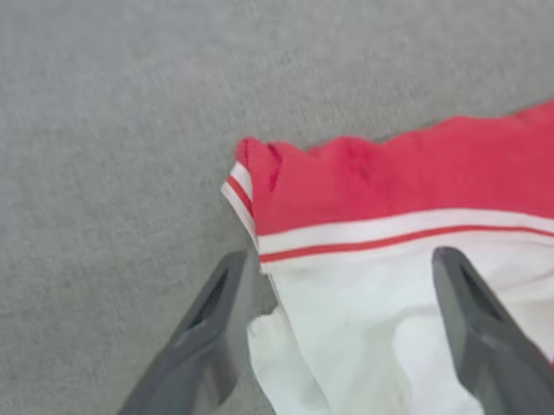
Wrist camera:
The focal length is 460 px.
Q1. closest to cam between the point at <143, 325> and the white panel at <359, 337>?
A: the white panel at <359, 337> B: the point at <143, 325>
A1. A

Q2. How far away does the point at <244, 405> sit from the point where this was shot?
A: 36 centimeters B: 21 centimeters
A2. B

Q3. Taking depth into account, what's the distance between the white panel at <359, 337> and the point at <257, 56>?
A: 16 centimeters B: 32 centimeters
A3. A

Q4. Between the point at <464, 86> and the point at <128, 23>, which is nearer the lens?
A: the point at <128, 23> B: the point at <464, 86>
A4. B

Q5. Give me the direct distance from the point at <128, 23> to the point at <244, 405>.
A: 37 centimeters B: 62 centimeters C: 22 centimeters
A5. C

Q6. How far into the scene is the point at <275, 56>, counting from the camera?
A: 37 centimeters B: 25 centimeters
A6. B

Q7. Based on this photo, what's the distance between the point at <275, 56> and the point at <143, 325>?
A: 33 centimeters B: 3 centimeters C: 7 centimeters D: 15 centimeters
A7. D

